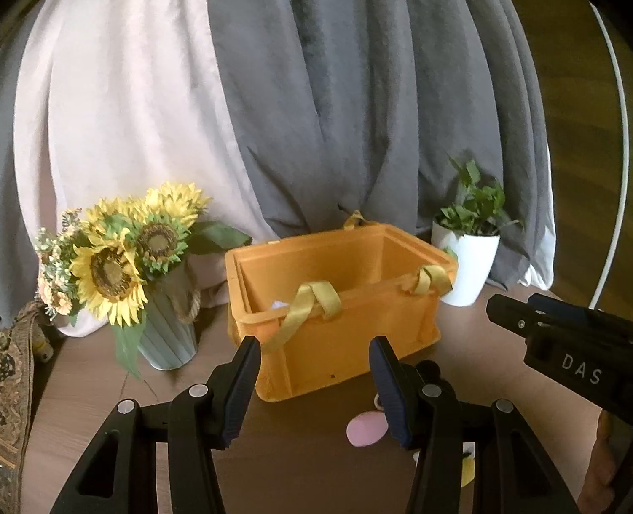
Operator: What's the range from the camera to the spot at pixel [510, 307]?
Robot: 11.7 cm
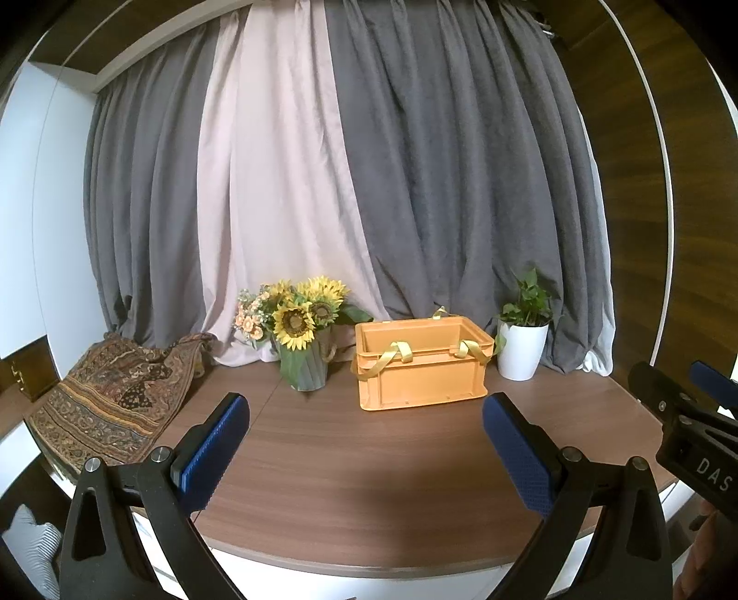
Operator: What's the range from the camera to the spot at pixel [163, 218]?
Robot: 64.9 cm
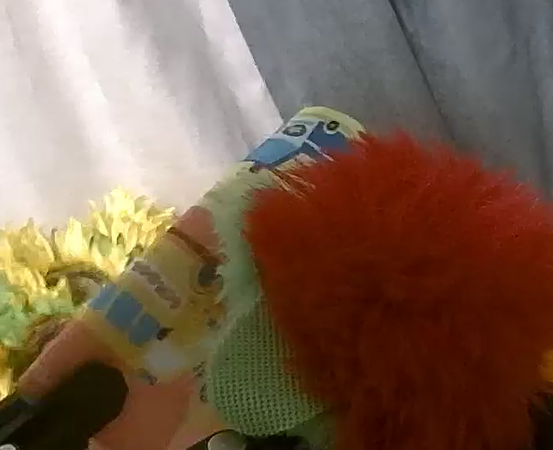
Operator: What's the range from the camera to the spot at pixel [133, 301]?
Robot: 16.7 cm
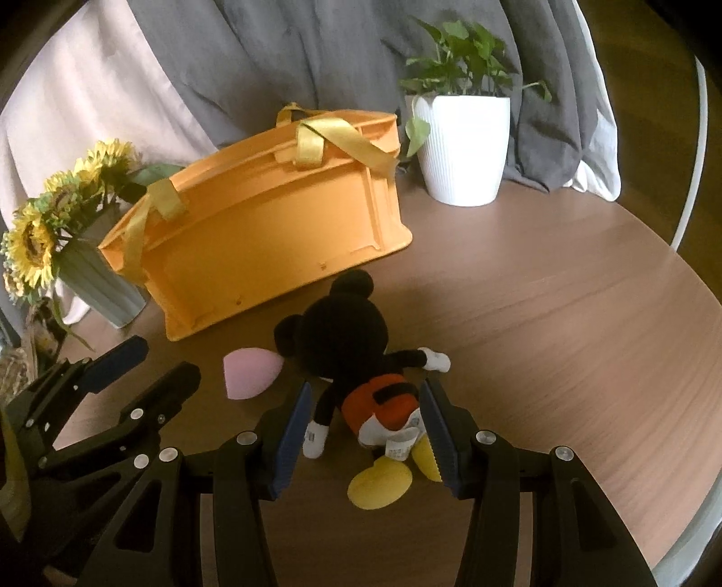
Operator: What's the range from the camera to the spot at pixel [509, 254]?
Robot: 26.0 cm
